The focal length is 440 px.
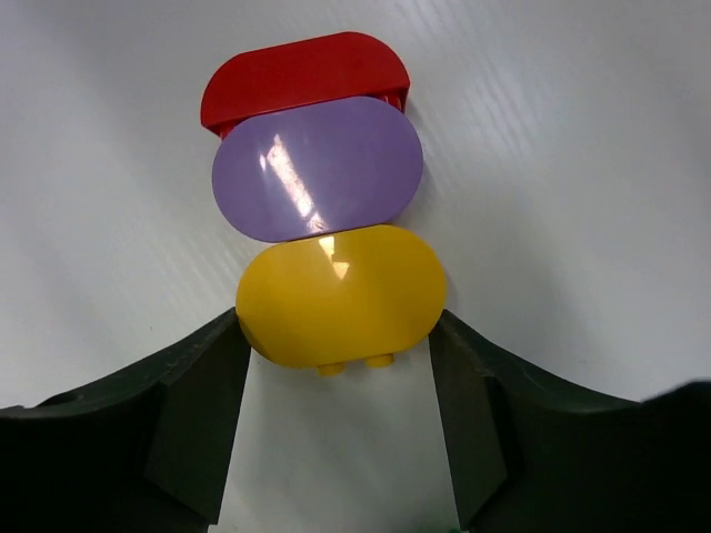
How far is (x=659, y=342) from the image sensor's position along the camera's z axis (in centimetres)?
15.4

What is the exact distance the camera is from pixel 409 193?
12.5 centimetres

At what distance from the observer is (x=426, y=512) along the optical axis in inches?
6.39

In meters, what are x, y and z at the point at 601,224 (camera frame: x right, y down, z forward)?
(0.086, -0.015, 0.154)

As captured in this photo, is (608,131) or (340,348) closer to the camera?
(340,348)

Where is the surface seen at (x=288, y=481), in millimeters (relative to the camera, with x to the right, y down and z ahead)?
(-27, 82, 165)

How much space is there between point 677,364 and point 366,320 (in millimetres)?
117

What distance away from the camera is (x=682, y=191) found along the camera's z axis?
0.497 feet

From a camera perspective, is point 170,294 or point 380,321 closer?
point 380,321

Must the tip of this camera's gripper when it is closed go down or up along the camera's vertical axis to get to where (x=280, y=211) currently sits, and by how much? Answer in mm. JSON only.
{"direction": "up", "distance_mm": 34}

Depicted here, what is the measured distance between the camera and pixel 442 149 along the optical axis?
156 millimetres

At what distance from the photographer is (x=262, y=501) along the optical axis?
166mm

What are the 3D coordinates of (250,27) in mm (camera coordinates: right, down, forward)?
(-40, -88, 158)

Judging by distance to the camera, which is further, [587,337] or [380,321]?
[587,337]

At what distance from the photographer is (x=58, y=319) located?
16.7cm

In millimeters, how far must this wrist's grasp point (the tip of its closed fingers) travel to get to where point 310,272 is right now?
29

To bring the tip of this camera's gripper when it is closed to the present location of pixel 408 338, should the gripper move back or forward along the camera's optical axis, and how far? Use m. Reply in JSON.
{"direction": "back", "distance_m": 0.021}

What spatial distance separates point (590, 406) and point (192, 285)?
0.14 meters

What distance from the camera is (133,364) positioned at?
9.6cm

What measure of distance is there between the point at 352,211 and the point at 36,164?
0.428ft

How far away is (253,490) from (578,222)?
6.16 inches

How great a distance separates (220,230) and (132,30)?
8.1cm

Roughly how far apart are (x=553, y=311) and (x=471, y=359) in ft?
0.24

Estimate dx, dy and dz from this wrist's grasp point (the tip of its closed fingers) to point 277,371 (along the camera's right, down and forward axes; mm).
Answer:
(-24, 21, 14)

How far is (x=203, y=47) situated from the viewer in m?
0.16
